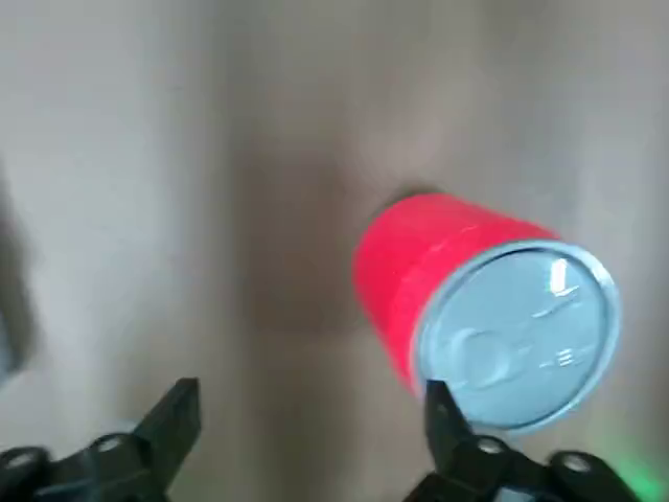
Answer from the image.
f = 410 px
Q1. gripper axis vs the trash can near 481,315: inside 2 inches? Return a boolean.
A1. false

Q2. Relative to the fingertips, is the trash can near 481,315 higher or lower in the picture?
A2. higher

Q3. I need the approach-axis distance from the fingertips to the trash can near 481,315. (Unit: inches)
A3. ~5.8 inches

